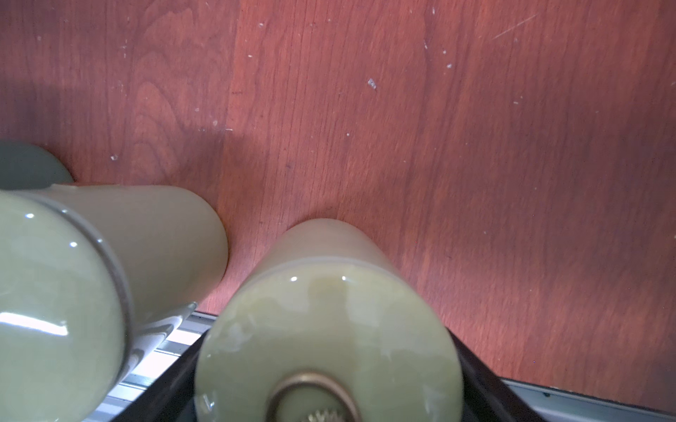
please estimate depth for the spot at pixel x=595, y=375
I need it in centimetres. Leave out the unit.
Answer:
15.7
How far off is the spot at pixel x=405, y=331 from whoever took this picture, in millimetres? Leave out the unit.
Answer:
59
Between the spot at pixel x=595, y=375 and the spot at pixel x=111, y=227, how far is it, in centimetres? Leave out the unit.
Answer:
28.1
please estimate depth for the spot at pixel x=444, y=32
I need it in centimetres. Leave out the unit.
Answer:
13.9
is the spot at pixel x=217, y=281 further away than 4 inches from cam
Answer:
yes
